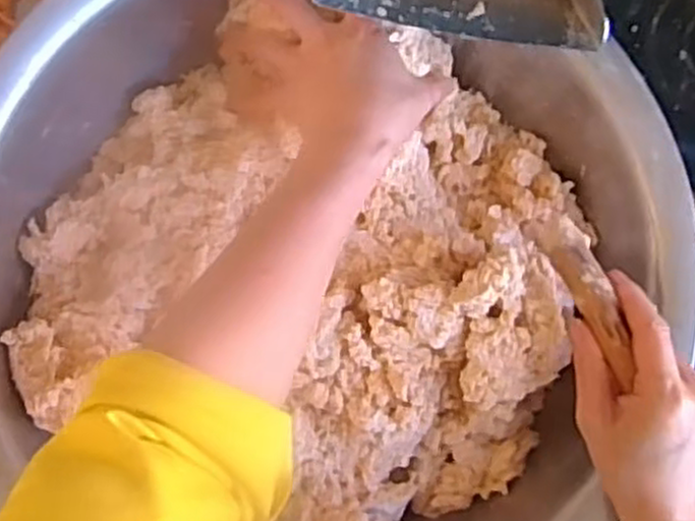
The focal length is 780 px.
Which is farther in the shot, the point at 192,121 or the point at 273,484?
the point at 192,121

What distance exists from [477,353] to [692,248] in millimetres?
145

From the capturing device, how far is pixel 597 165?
0.53m

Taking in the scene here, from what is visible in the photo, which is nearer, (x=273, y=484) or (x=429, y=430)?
(x=273, y=484)

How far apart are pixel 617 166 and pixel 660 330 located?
13.0cm

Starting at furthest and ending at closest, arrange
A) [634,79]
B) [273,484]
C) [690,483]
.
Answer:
[634,79] > [690,483] > [273,484]

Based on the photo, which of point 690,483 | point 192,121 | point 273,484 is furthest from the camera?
point 192,121

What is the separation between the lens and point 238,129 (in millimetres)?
530

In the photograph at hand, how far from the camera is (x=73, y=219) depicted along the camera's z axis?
51.3 centimetres

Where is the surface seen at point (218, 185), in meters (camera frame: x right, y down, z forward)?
(-0.088, -0.050, 0.524)

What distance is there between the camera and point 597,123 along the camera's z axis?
51.3cm

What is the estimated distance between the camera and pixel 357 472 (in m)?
0.51

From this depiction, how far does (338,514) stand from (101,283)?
0.21 m

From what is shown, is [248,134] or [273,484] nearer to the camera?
[273,484]

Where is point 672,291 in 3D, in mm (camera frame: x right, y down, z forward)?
(198, 19, 487)

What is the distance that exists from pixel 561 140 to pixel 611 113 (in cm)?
5.6

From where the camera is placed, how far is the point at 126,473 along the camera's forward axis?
0.890ft

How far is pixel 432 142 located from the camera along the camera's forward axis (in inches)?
21.74

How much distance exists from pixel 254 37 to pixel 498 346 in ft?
0.84

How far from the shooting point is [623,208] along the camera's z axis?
0.51 meters

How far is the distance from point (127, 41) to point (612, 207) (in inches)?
13.17

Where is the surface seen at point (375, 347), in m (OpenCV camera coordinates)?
(0.017, 0.055, 0.491)

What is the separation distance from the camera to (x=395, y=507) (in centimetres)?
51.5
